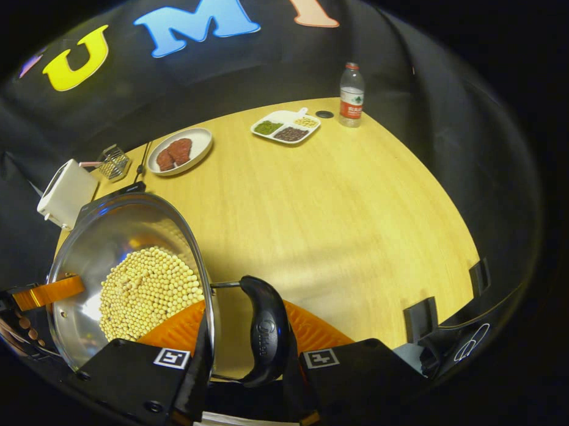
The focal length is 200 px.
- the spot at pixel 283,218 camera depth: 328 millimetres.
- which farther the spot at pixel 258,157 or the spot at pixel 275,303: The spot at pixel 258,157.
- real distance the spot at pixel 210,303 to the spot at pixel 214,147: 483 millimetres.
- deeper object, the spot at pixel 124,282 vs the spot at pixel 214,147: The spot at pixel 214,147.
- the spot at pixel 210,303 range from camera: 93 millimetres.
